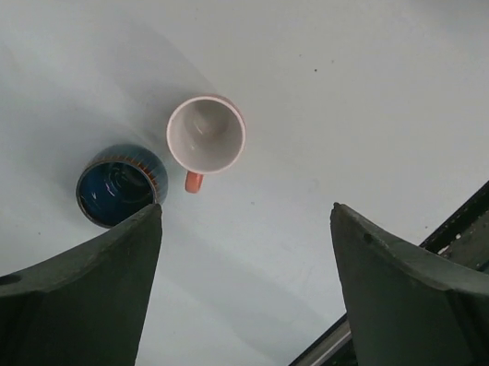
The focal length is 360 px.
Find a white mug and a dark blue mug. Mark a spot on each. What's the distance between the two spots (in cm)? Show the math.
White mug: at (207, 125), depth ≈ 39.1 cm
Dark blue mug: at (123, 179), depth ≈ 40.1 cm
Gap in the image plane ≈ 11.1 cm
Depth gap = 40.1 - 39.1 = 1.0 cm
Total distance = √(gap in the image plane² + depth gap²) = √(11.1² + 1.0²) = 11.1 cm
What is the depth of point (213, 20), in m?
0.364
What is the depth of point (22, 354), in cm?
6.2
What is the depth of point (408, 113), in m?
0.396
